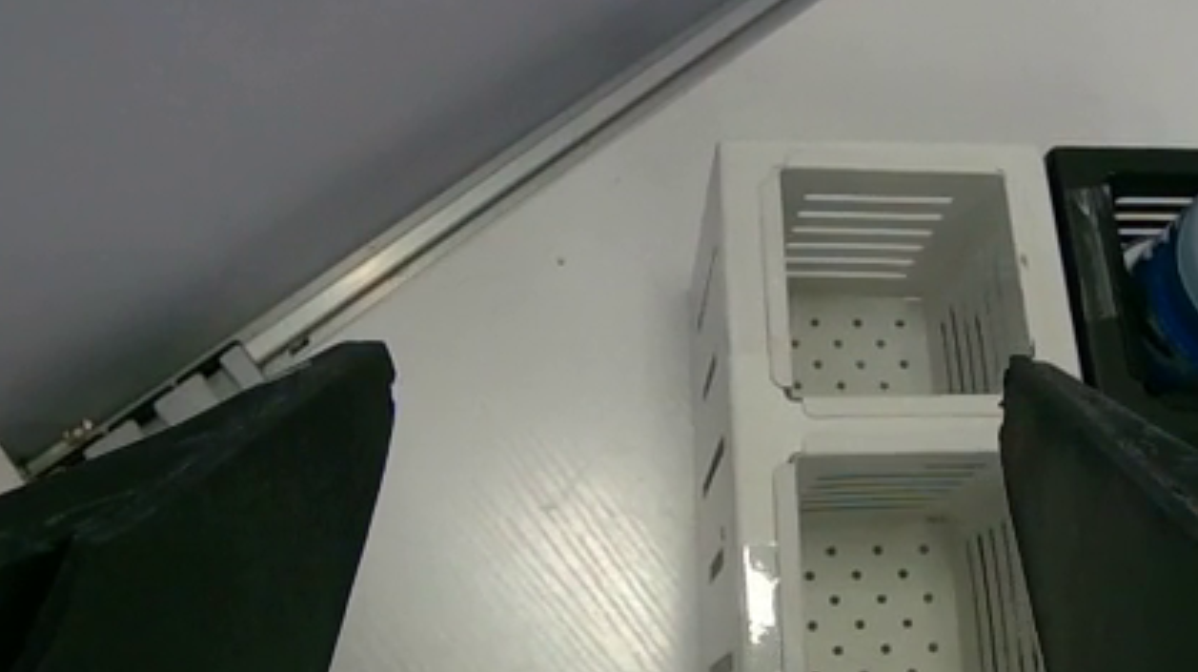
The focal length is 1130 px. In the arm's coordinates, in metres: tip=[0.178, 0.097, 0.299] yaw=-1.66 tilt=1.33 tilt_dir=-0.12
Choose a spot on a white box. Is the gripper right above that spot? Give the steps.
White box: pixel (741, 416)
Going straight down, the gripper lands at: (608, 638)
Offset right in the picture ≈ 0.030 m
Offset up in the picture ≈ 0.047 m
Picture right, in the arm's axes = (cos(yaw), sin(yaw)) = (cos(-1.66), sin(-1.66)) = (-0.089, -0.996)
Picture up, in the arm's axes = (-sin(yaw), cos(yaw)) = (0.996, -0.089)
Move = offset right * picture right + offset up * picture up = 0.030 * (-0.089, -0.996) + 0.047 * (0.996, -0.089) = (0.044, -0.034) m
New position = tip + move = (0.178, 0.097) + (0.044, -0.034) = (0.222, 0.063) m
Distance to move = sqrt(0.044^2 + (-0.034)^2) = 0.056 m
Lined up (within 0.02 m)? 0.056 >= 0.02, so no
